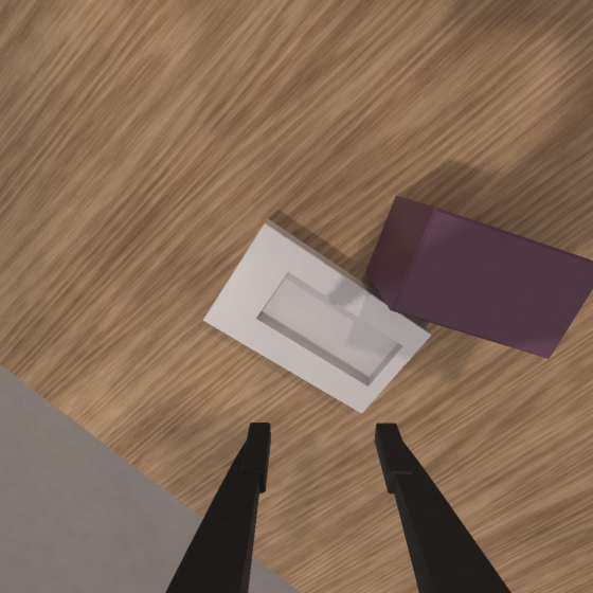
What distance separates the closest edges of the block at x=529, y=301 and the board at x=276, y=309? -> Roughly 0.2 in
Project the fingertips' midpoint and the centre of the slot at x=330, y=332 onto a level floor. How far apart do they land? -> Roughly 0.3 in
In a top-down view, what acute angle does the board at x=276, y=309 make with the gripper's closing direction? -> Roughly 34 degrees
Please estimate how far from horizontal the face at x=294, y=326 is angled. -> Roughly 0 degrees
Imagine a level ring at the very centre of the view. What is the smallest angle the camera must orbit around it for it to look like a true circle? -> Roughly 20 degrees
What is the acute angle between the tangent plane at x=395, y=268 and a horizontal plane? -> Roughly 90 degrees
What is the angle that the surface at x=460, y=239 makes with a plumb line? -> Roughly 90 degrees
